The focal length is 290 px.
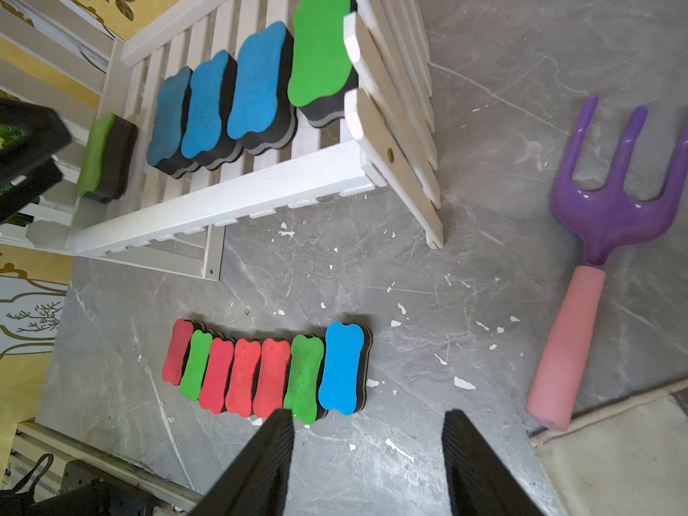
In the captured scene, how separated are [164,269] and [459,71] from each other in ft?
1.20

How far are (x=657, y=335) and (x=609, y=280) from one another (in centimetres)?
4.0

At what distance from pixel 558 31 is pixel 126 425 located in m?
0.65

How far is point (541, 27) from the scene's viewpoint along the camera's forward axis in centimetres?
25.2

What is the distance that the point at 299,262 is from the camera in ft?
1.08

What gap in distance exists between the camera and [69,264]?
0.61 m

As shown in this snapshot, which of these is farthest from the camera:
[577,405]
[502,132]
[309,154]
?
[502,132]

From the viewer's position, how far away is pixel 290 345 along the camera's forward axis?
1.022 ft

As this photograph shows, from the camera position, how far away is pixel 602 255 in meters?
0.19

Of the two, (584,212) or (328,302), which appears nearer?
(584,212)

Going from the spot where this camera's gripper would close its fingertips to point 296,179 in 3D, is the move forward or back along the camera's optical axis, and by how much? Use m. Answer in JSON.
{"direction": "forward", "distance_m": 0.064}

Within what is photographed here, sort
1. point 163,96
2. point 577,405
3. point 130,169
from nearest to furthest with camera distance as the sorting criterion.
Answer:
point 577,405
point 163,96
point 130,169

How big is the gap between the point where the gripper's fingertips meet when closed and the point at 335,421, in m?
0.20

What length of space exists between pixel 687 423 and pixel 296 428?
0.948ft

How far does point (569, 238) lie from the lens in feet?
0.69

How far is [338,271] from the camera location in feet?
0.99

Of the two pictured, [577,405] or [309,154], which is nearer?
[309,154]

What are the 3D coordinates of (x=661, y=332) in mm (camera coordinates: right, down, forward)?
(206, 45, 174)

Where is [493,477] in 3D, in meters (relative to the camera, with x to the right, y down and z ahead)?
(0.034, 0.047, 0.064)

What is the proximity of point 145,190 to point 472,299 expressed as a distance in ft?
0.93

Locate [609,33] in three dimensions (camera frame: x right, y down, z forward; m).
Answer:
(0.218, -0.173, 0.225)

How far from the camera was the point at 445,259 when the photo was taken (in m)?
0.25

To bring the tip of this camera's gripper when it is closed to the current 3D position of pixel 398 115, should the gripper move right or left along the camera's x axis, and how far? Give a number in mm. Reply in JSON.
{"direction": "right", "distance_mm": 24}

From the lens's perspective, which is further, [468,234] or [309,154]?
[468,234]

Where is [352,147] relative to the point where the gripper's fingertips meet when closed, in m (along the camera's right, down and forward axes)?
(-0.002, -0.102, 0.049)

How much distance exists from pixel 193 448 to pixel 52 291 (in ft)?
1.56

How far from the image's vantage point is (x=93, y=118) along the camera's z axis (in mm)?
290
